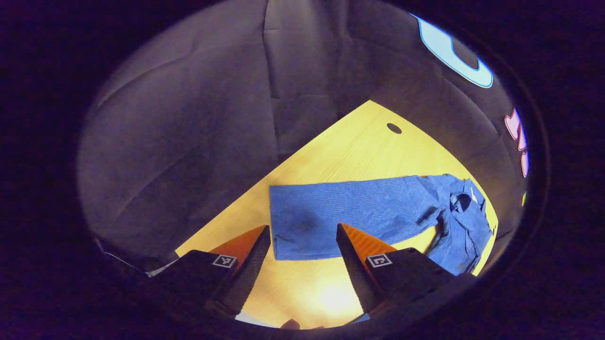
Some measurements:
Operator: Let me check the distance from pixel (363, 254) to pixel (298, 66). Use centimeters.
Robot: 57.2 cm
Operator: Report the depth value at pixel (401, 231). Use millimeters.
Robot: 222 mm
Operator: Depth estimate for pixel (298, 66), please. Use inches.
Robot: 15.4 in
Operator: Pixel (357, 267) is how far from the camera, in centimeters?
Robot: 7.6 cm
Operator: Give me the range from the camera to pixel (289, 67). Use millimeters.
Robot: 388 mm
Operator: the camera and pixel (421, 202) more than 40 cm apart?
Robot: Nope
